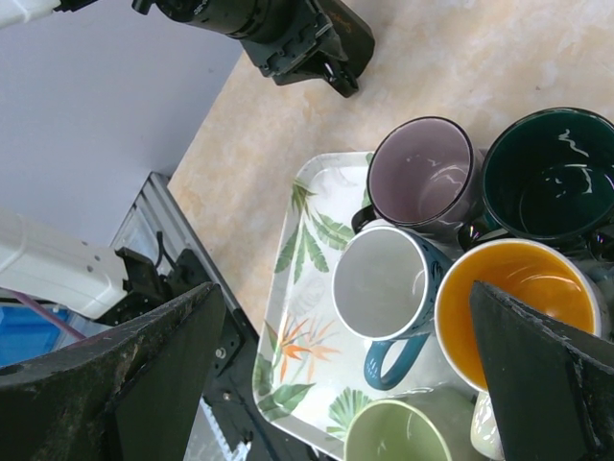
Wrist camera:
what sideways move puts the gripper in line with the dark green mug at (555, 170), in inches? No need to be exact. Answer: 6 right
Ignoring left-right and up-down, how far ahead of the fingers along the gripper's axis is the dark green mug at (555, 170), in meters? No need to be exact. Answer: 0.17
